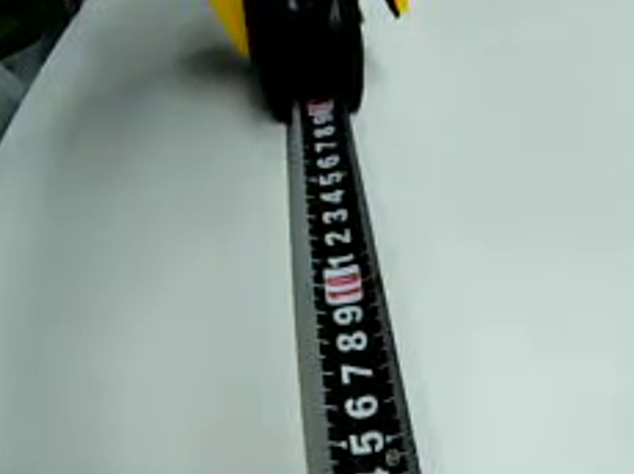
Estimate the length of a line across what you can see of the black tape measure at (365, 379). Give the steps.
True size ≈ 2.4 cm
Opposite edges: (310, 391), (397, 373)
Size in the image = √((397 − 310)² + (391 − 373)²) = 89 px
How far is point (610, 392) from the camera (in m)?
0.163
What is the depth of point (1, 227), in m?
0.212
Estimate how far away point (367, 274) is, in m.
0.176
